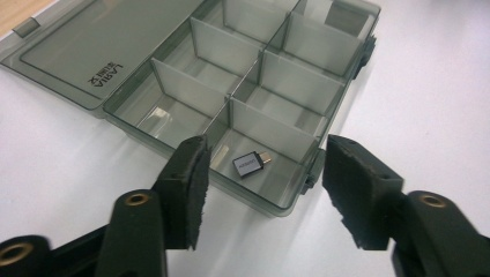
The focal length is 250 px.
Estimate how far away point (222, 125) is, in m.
0.178
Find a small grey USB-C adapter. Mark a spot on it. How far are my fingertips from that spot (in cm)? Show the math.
Where the fingertips would meet: pixel (266, 155), depth ≈ 11.4 cm
Small grey USB-C adapter: pixel (249, 164), depth ≈ 18.0 cm
Forward = object depth - fingertip depth = 18.0 - 11.4 = 6.6 cm
Right of the fingertips ≈ -0.7 cm
Down from the fingertips ≈ 1.1 cm
Total distance = √(forward² + right² + down²) = √(6.6² + (-0.7)² + 1.1²) = 6.7 cm
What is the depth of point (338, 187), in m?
0.091
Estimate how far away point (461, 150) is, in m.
0.207
